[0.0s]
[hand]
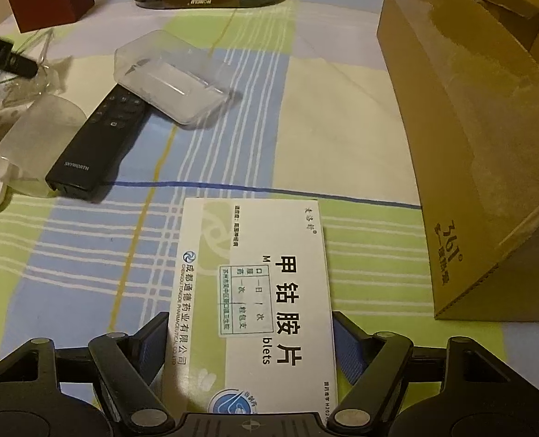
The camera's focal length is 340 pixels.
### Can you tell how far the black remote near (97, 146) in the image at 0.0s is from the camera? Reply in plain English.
About 211 millimetres.

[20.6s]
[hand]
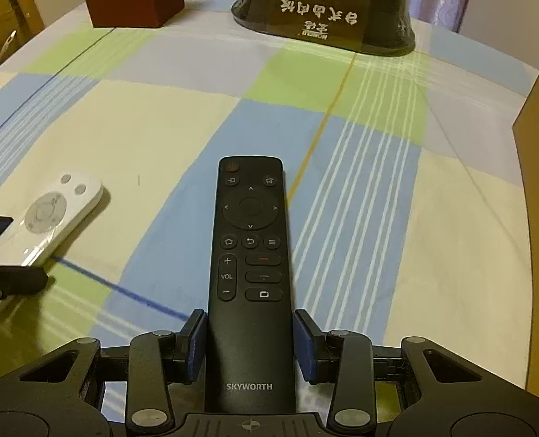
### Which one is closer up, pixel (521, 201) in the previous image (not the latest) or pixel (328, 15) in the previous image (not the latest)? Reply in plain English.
That would be pixel (521, 201) in the previous image (not the latest).

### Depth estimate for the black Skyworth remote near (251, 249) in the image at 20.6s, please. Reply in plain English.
Somewhere near 155 millimetres.

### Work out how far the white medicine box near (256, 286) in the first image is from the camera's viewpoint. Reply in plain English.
The white medicine box near (256, 286) in the first image sits about 134 millimetres away.

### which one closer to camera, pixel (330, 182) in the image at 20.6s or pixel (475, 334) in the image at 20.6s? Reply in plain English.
Pixel (475, 334) in the image at 20.6s is closer to the camera.

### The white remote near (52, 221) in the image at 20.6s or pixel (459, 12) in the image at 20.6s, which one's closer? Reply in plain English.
the white remote near (52, 221) in the image at 20.6s

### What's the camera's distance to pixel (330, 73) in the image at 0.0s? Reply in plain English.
About 295 millimetres from the camera.

